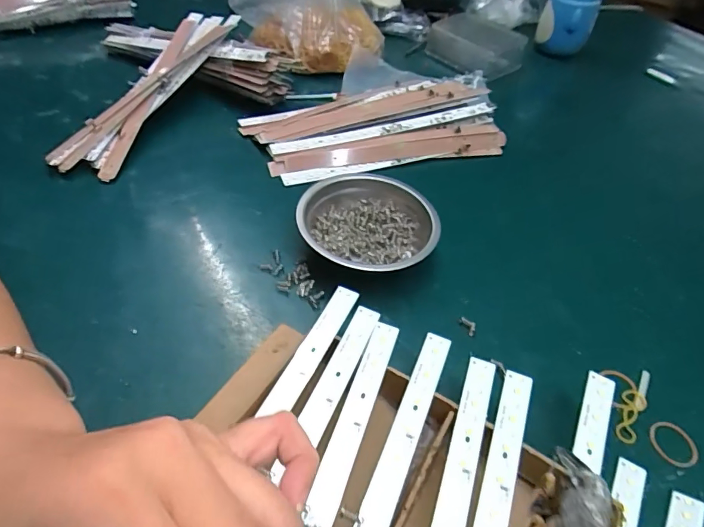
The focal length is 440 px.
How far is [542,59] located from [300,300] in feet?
2.380

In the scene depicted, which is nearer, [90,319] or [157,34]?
[90,319]

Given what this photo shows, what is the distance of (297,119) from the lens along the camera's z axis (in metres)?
0.552

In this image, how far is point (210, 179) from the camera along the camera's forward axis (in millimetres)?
480

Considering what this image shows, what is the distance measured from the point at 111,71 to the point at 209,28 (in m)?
0.153

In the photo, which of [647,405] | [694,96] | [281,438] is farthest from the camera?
[694,96]

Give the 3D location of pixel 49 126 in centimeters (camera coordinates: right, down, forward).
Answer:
(-34.4, -15.5, 50.0)

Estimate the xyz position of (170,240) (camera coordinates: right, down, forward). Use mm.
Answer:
(-170, -22, 414)

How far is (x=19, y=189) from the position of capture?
43.3 cm

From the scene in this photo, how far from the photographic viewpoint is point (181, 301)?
1.213 ft

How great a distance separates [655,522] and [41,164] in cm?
60.8

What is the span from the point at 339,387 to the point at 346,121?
35.3 centimetres

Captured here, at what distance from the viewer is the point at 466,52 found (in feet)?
2.398

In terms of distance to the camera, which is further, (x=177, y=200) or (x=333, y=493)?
(x=177, y=200)

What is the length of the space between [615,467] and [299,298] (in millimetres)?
265

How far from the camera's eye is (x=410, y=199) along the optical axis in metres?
0.434

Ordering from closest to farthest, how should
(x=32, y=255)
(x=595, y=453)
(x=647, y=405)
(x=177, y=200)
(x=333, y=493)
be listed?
(x=333, y=493), (x=595, y=453), (x=647, y=405), (x=32, y=255), (x=177, y=200)

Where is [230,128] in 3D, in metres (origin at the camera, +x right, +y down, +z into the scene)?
(-0.151, -0.168, 0.548)

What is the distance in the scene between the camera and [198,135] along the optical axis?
1.751ft

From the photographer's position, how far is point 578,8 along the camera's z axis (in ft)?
2.304

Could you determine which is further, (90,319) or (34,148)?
(34,148)

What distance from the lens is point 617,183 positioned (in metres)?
0.555

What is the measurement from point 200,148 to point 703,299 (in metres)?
0.550
